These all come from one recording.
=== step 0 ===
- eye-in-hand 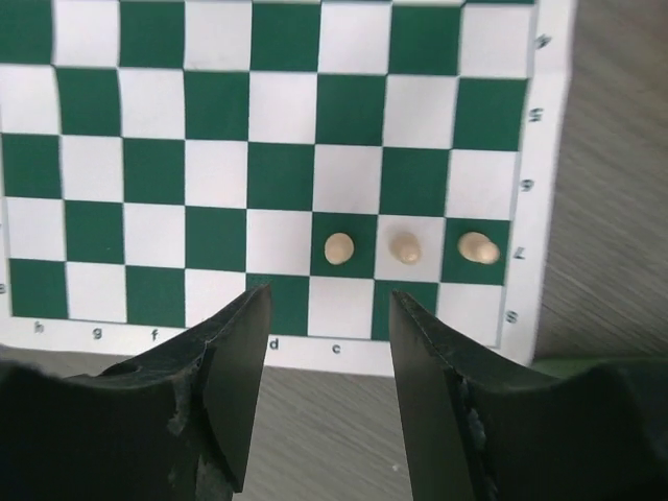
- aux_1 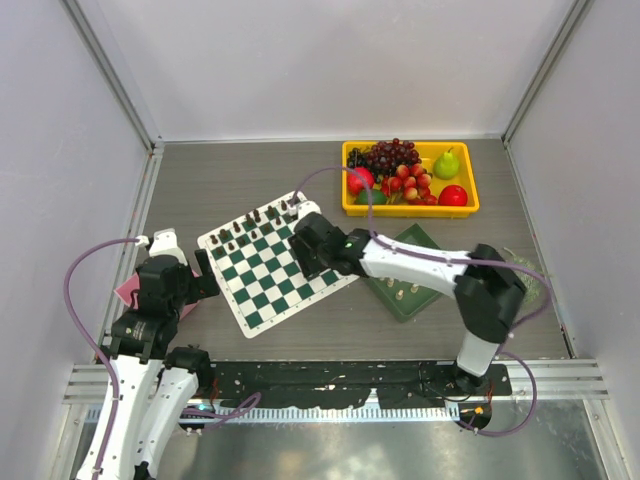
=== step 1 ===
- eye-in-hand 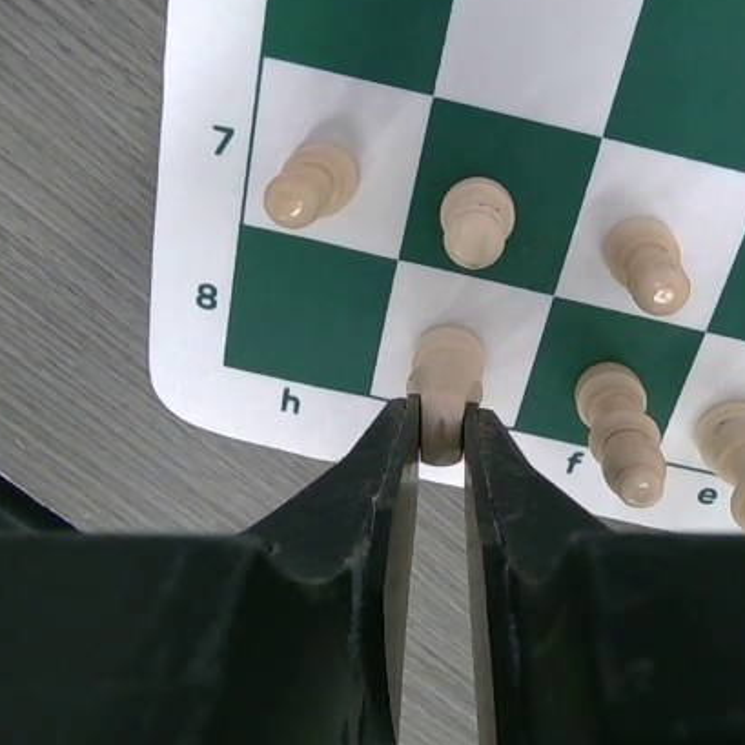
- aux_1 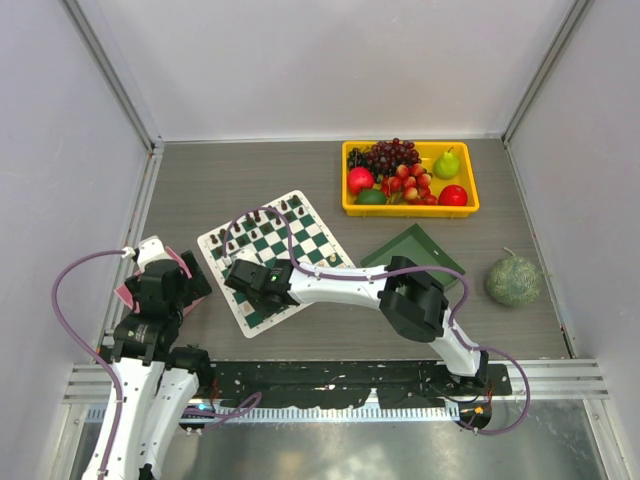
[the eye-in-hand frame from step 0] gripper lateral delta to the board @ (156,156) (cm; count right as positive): -9.9
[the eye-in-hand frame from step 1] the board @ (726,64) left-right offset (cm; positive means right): 5.8
